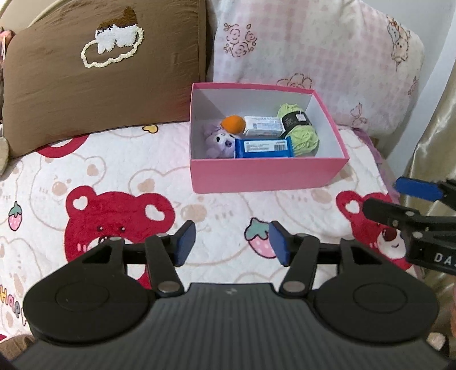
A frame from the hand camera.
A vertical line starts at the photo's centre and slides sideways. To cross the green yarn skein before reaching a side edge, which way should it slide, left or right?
Right
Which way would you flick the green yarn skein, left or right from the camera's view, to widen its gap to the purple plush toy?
Right
